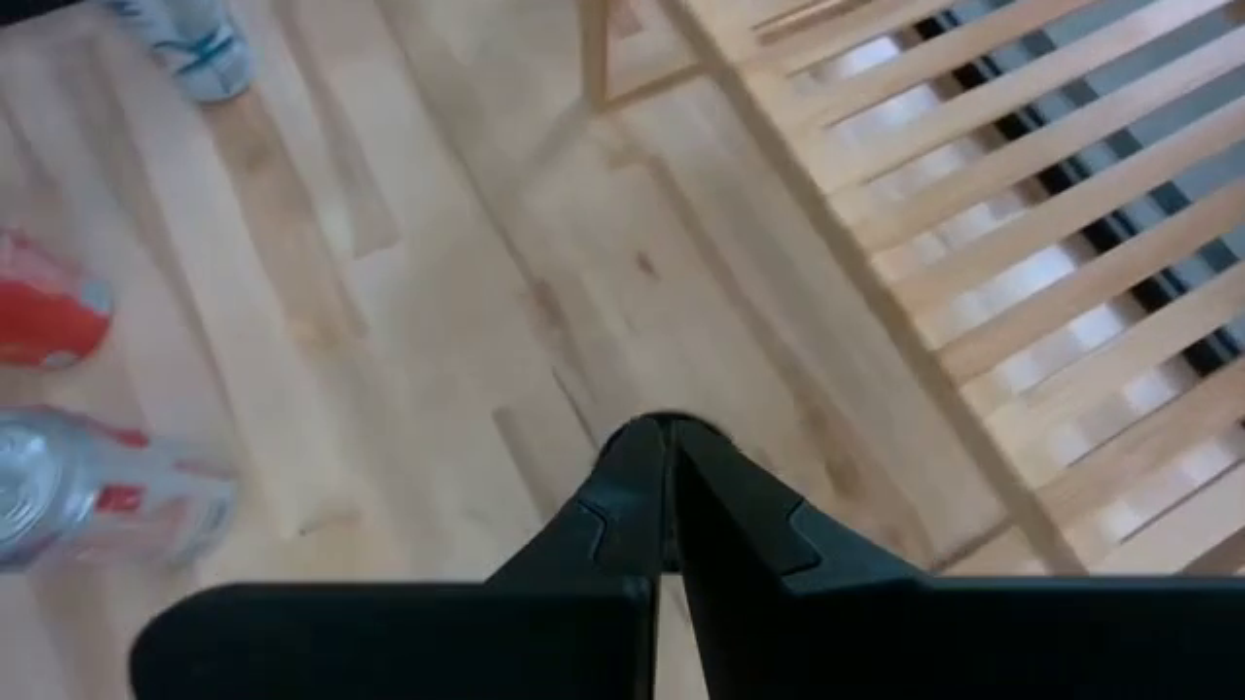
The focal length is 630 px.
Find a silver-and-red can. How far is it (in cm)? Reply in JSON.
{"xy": [119, 496], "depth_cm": 25.8}
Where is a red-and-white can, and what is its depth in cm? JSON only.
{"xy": [53, 300], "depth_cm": 33.2}
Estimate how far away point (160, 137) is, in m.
0.421
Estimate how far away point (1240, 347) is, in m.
0.232
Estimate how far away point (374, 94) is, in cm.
43.8
